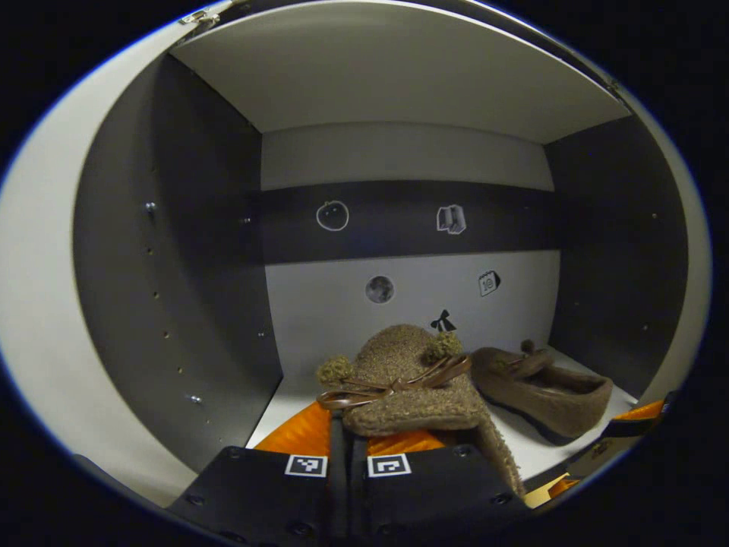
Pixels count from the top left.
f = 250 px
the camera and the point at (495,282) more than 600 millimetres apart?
nope
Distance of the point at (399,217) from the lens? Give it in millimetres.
about 310 millimetres
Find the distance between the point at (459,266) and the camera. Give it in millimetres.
about 320 millimetres
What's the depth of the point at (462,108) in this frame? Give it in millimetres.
about 238 millimetres
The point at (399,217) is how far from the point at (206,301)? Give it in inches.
about 9.9 inches
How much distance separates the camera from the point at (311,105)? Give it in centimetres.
about 23.3 centimetres
